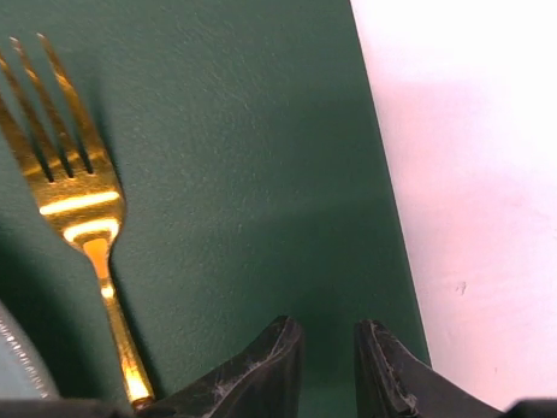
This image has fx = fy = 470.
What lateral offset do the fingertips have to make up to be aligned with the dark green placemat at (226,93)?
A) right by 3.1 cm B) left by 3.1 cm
B
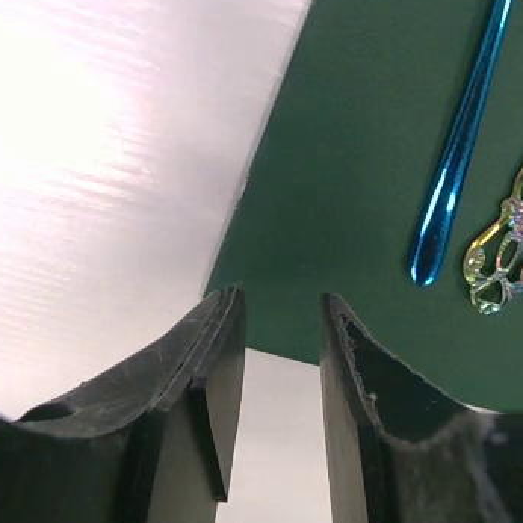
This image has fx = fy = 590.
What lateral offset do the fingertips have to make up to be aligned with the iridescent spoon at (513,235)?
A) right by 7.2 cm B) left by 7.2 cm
A
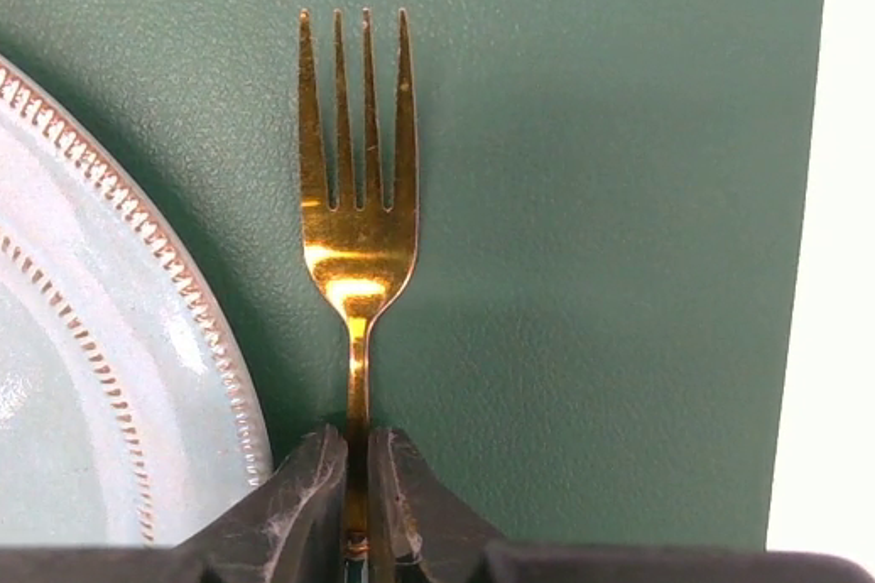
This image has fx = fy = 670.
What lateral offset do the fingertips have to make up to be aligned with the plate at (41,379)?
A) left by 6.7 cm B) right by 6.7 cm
A
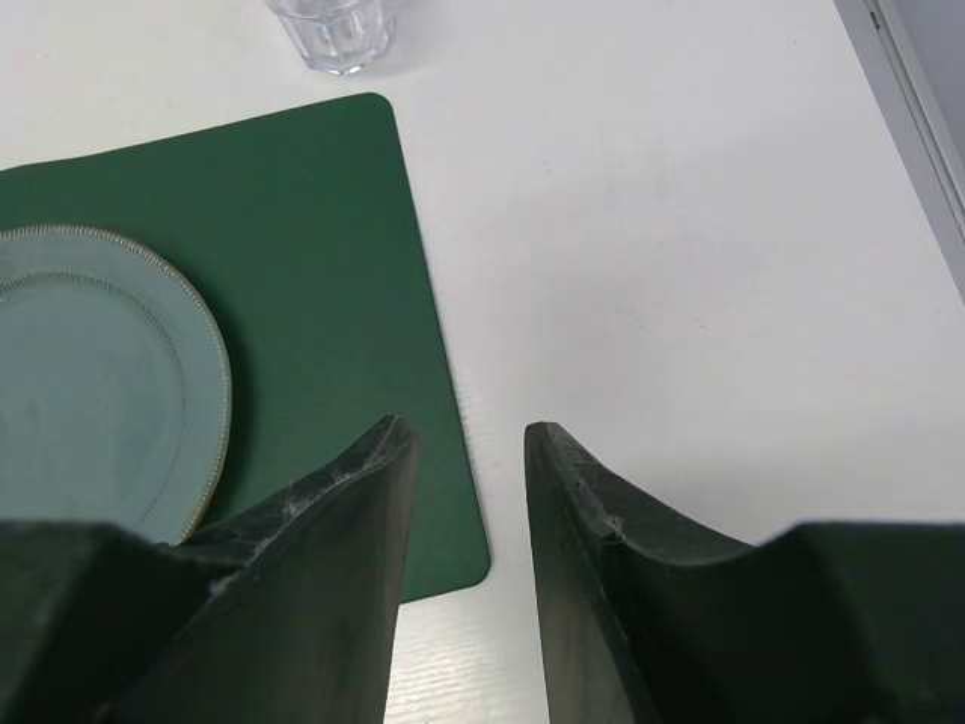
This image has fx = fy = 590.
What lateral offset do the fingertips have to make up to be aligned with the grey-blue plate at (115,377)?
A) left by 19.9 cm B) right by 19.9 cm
A
